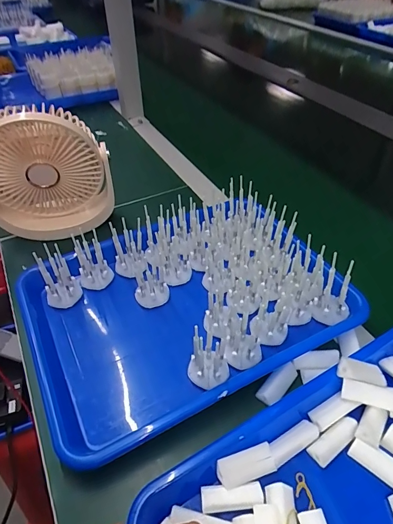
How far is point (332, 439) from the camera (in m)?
0.297
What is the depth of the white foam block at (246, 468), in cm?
28.7
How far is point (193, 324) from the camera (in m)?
0.368
